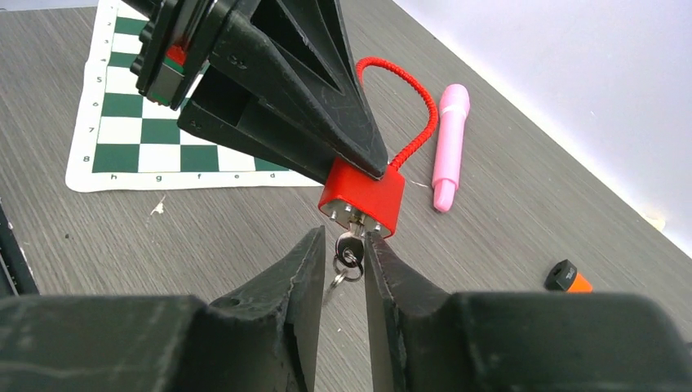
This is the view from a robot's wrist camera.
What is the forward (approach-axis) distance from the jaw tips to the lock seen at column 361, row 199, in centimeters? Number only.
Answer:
1.2
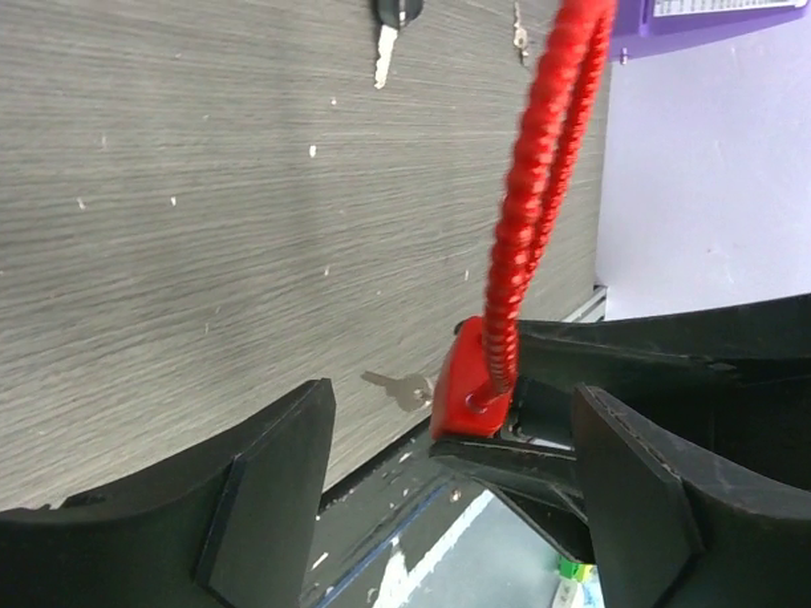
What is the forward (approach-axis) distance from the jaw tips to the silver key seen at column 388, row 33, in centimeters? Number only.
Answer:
23.9
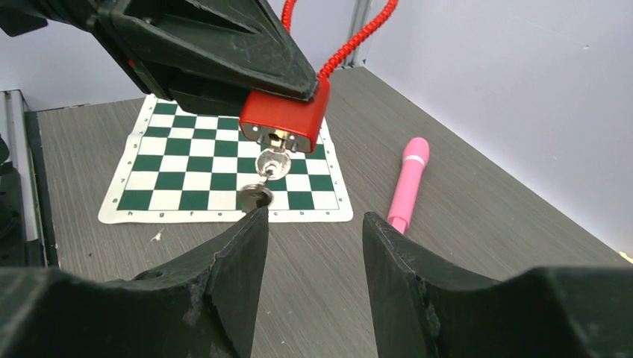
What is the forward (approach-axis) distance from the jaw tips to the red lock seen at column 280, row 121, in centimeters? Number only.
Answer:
2.2
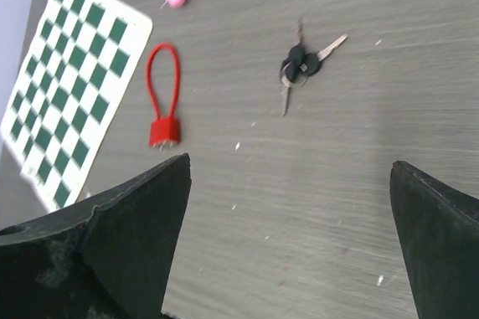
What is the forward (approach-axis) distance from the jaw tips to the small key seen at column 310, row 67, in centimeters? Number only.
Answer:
17.1
